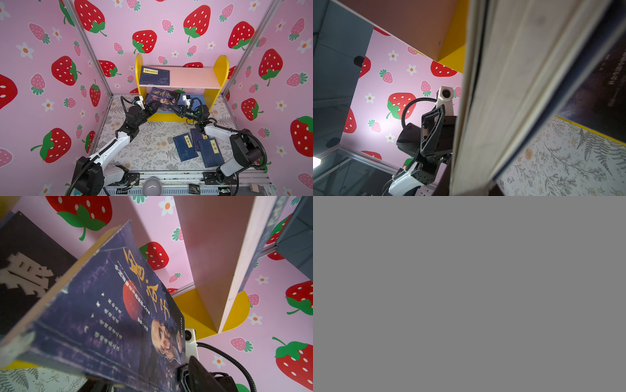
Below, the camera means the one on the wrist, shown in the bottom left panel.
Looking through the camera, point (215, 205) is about nine centimetres away.
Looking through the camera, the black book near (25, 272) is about fourteen centimetres away.
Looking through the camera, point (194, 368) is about eight centimetres away.
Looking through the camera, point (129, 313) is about nine centimetres away.
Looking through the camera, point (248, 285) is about sixty-eight centimetres away.
